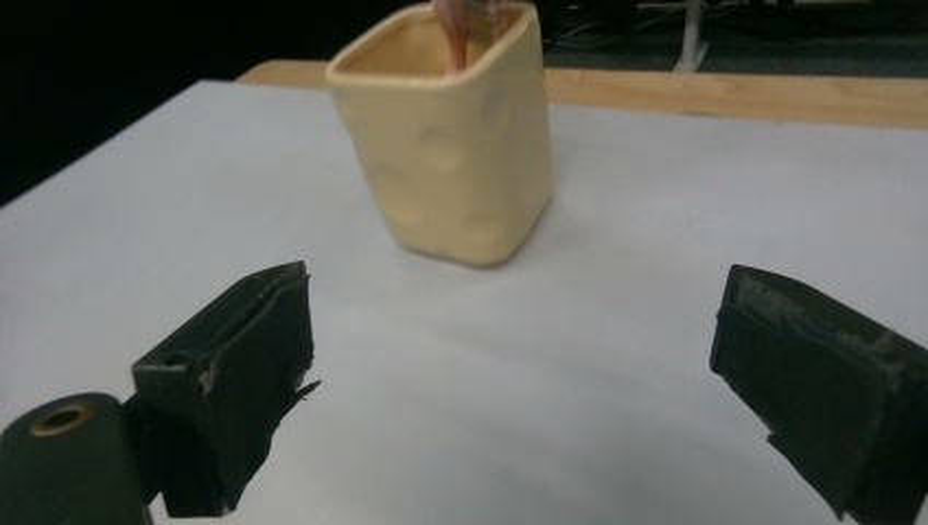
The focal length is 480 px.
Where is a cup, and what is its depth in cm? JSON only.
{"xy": [456, 141], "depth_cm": 19.8}
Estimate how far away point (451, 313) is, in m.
0.24
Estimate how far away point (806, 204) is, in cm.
24.5
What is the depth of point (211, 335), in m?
0.07
